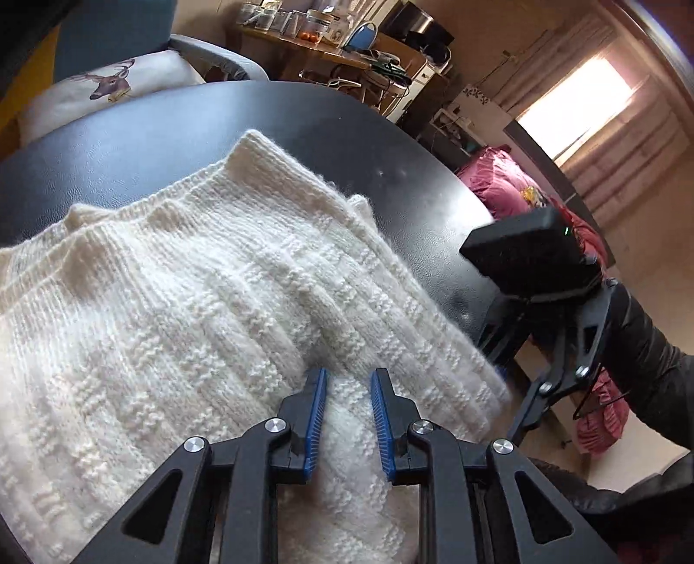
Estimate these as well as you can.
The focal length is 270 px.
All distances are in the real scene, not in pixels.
spatial distance pixel (133,428) to pixel (277,92) ... 19.4 inches
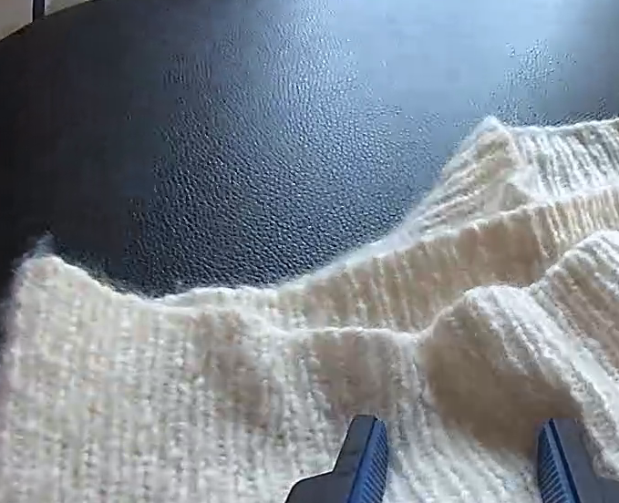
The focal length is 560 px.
spatial distance pixel (285,429) to pixel (408,380) ... 1.2 inches
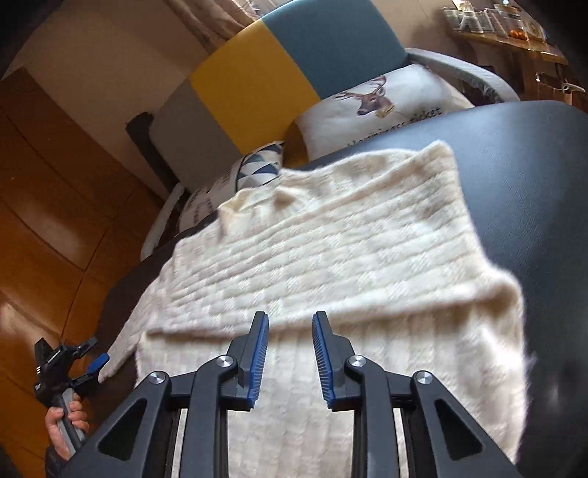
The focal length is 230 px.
spatial distance pixel (296,291) to pixel (239,254) ... 4.0 inches
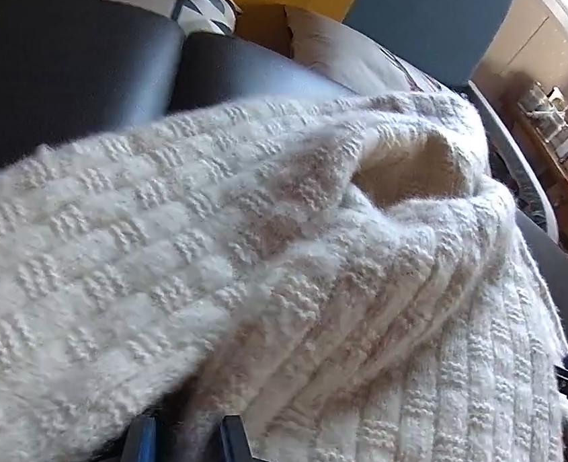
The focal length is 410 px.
spatial distance pixel (495,66) to pixel (211,325) ... 59.1 inches
